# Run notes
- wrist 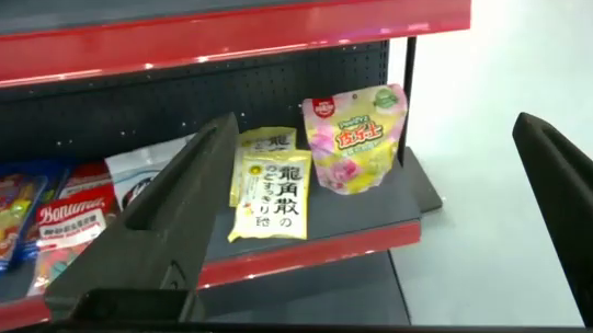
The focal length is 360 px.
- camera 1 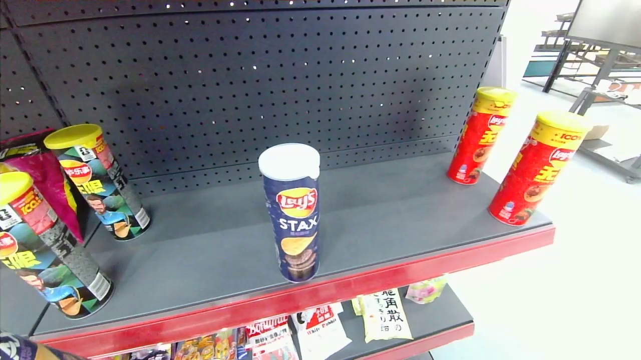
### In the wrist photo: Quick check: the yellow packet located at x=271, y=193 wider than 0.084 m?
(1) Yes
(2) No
(1) Yes

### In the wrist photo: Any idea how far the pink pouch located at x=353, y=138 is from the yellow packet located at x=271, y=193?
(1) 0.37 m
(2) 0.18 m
(2) 0.18 m

